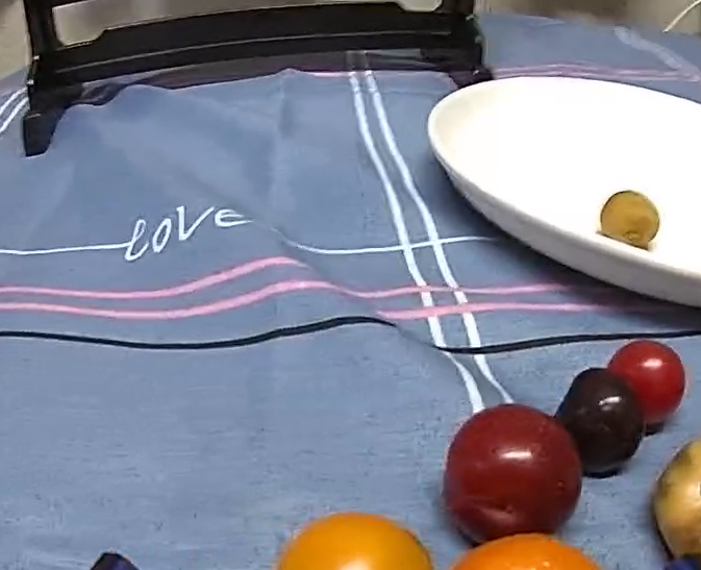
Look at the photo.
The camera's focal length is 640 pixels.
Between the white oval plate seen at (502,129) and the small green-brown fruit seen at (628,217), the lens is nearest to the small green-brown fruit.
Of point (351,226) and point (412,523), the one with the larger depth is point (351,226).
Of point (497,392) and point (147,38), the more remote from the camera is point (147,38).
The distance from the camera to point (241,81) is 50.3 cm.
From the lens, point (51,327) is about 24.5 cm away.
